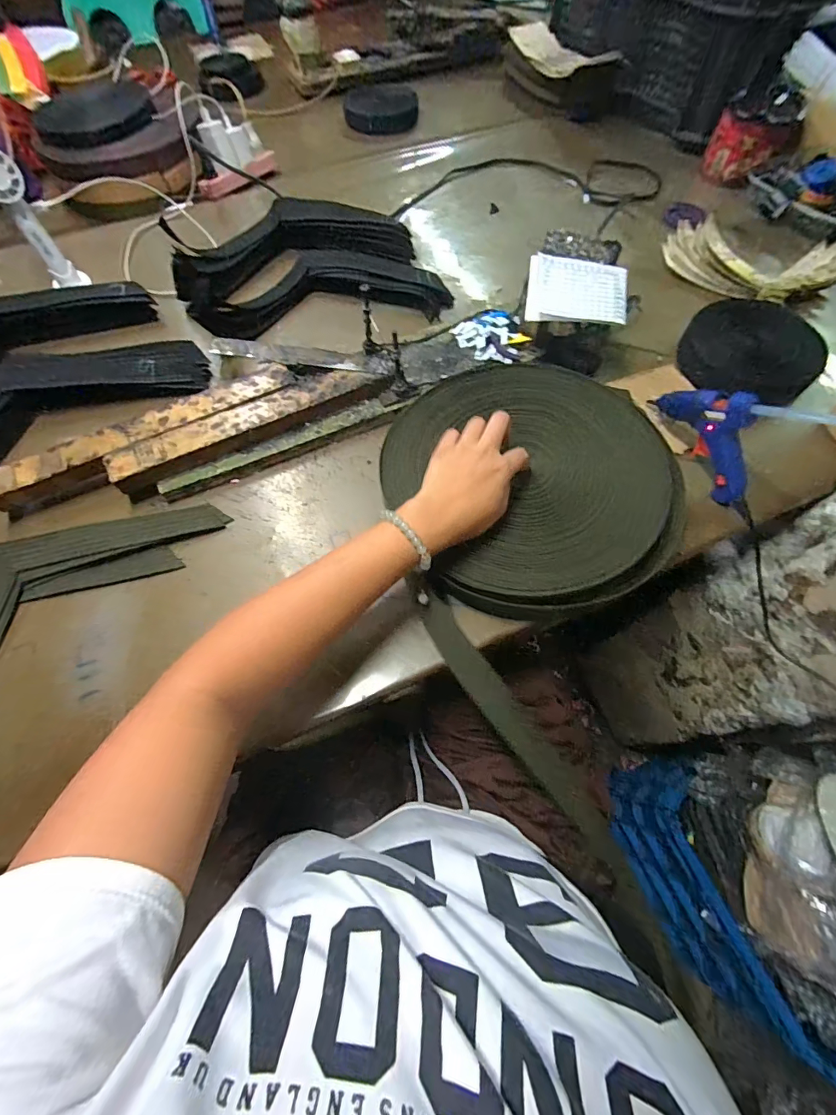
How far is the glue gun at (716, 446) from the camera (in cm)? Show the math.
Edges: (719, 392), (720, 505)
Actual size ≈ 11.4 cm
Apparent size = √((720 − 719)² + (505 − 392)²) = 113 px
Focal length ≈ 440 px
Depth = focal length × actual size / apparent size = 440 × 11.4 / 113 = 44.4 cm
